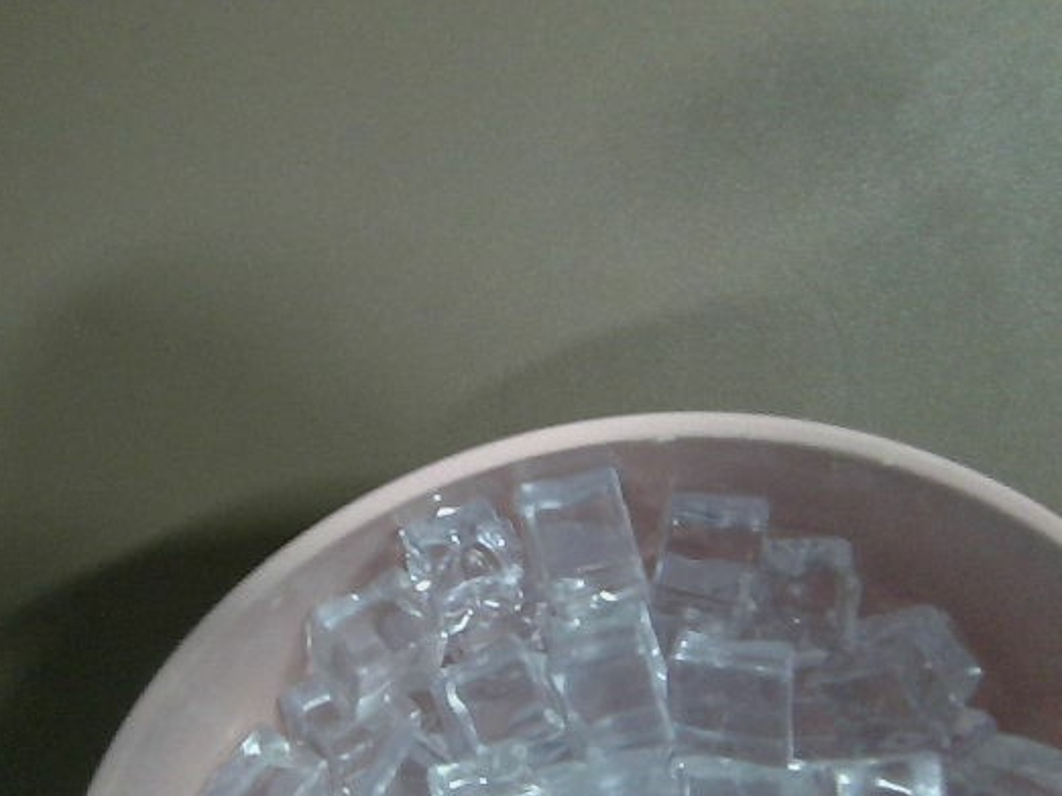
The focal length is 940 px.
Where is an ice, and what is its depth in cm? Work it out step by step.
Location: (729, 685)
Endpoints: (667, 696), (789, 700)
Size in pixels = sqrt((789 - 667)^2 + (700 - 696)^2) = 122 px
True size ≈ 2.4 cm
Depth = focal length * true size / size in pixels = 940 * 2.4 / 122 = 18.5 cm
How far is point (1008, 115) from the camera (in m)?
0.223
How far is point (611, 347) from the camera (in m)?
0.231
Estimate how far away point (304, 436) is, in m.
0.236
